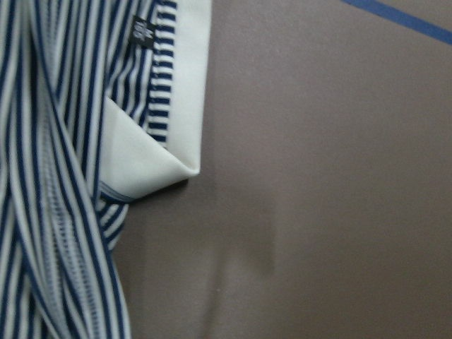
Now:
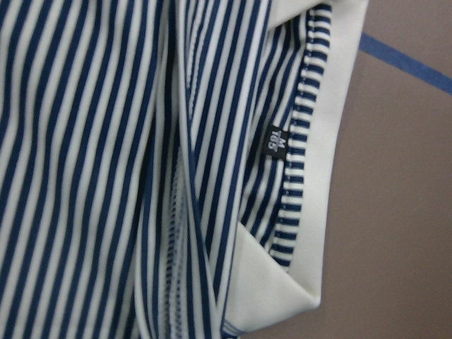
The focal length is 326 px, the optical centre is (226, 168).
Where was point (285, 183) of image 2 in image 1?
[154, 68]
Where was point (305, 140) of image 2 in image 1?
[172, 31]
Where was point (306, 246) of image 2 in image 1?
[180, 122]
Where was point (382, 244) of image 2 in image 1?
[269, 131]
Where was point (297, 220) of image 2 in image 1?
[168, 99]
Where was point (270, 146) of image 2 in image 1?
[135, 35]
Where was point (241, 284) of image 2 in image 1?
[115, 152]
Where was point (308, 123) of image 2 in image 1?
[173, 16]
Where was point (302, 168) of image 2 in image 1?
[171, 55]
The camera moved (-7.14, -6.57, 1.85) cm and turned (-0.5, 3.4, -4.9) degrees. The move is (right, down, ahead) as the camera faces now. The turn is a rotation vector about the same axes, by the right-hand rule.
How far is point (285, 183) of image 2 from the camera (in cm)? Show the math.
Match in image 1: (154, 68)
Lens distortion: small
With the camera's turn undone = (154, 68) rotated by (0.5, -3.4, 4.9) degrees = (142, 57)
Shift in x = 142 − 285 = -143 px
Pixels from centre = 142 − 226 = -84 px
Depth = (focal length × move right − pixels from centre × move ahead) / shift = (326 × (-7.14) − (-84) × 1.85) / (-143) = (-2327.64 − (-155.4)) / (-143) = -2172.24 / (-143) = 15.2 cm
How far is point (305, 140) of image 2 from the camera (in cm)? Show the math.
Match in image 1: (172, 31)
Lens distortion: small
With the camera's turn undone = (172, 31) rotated by (0.5, -3.4, 4.9) degrees = (164, 21)
Shift in x = 164 − 305 = -141 px
Pixels from centre = 164 − 226 = -62 px
Depth = (focal length × move right − pixels from centre × move ahead) / shift = (326 × (-7.14) − (-62) × 1.85) / (-141) = (-2327.64 − (-114.7)) / (-141) = -2212.94 / (-141) = 15.7 cm
